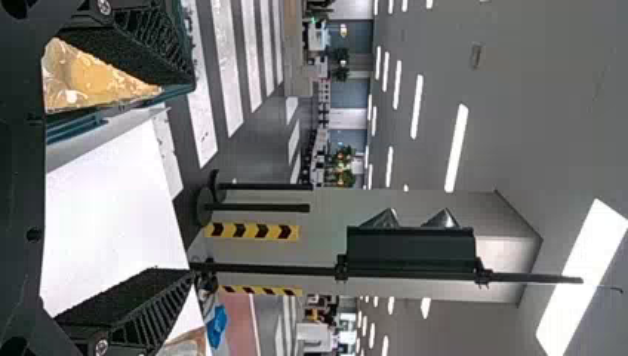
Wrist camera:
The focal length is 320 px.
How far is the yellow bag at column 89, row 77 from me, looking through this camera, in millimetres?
Depth: 244 mm.
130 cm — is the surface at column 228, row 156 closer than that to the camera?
No
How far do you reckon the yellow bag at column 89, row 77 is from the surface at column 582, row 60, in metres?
Estimated: 2.771 m.
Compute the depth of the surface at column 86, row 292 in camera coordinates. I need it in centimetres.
46.0 cm or so.
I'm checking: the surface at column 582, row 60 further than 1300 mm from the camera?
Yes
